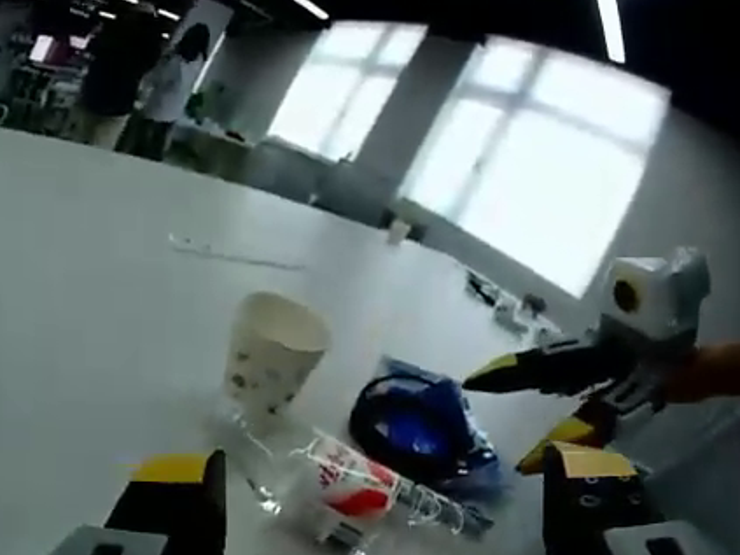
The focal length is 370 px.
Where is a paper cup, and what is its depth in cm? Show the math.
Location: (291, 354)
Opposite edges: (231, 334), (303, 381)
Size in the image = √((303 - 231)² + (381 - 334)²) = 86 px
Actual size ≈ 5.7 cm
Distance = focal length · actual size / size in the image = 370 · 5.7 / 86 = 24.5 cm
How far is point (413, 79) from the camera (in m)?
2.987
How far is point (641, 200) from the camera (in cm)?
192.9
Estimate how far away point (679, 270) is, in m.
0.191
